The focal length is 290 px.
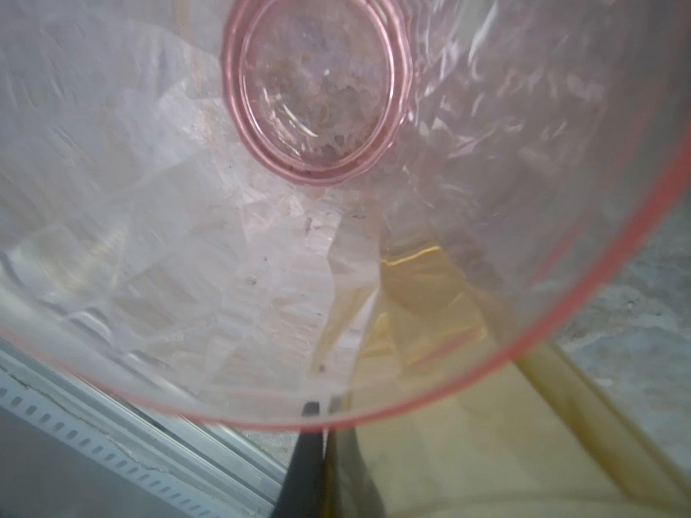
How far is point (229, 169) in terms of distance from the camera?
117 mm

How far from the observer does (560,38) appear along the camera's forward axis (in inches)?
3.74

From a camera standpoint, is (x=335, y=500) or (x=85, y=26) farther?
(x=85, y=26)

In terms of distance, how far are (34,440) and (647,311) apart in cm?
41.4

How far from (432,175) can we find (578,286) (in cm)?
8.2

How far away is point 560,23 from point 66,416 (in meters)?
0.34

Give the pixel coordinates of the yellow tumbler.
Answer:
(453, 447)

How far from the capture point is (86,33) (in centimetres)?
9.8

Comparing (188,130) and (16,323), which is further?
(16,323)

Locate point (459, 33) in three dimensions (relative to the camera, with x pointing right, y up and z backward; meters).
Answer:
(0.036, 0.067, -0.094)

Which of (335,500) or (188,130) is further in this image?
(188,130)

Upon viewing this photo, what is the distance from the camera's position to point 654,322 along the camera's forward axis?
5.52 inches

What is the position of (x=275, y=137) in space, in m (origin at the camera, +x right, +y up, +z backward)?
(-0.027, 0.044, -0.110)

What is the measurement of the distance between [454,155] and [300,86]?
0.06 m

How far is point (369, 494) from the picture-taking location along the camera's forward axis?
2.39 inches

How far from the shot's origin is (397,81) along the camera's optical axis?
0.10 meters

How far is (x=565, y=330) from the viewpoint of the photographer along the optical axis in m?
0.14

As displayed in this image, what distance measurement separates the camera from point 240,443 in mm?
207
